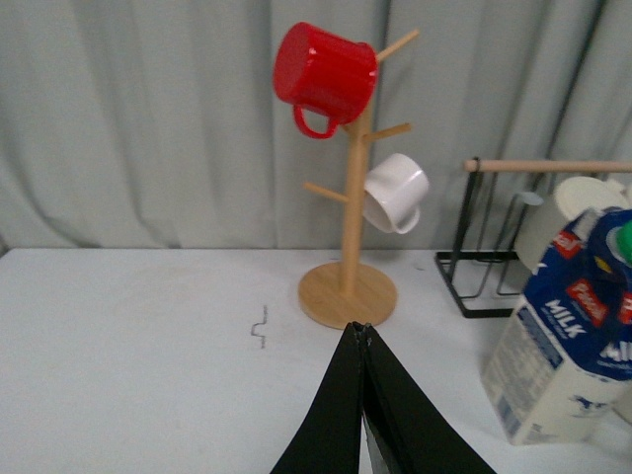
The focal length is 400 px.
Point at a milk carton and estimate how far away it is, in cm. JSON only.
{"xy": [568, 336], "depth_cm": 29.2}
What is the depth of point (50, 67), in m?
0.42
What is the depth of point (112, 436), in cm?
34.1
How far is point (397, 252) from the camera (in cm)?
60.6
